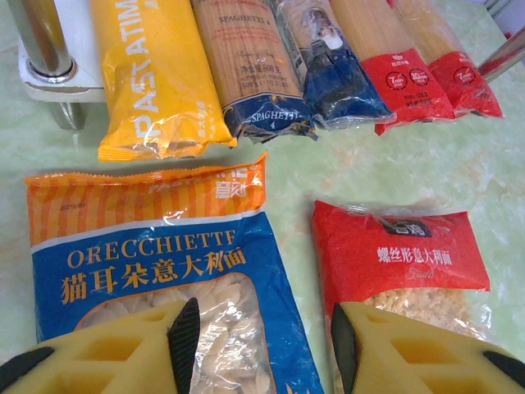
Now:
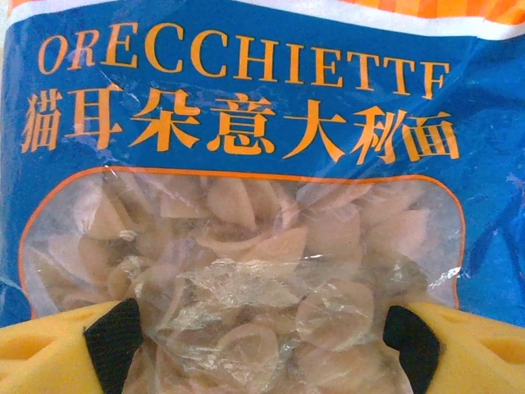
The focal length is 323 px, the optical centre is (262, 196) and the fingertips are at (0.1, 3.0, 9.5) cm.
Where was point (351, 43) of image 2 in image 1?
[197, 231]
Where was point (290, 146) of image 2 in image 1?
[183, 274]
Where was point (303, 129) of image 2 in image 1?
[186, 266]
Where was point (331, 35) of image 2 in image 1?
[189, 229]
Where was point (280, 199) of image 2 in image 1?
[183, 294]
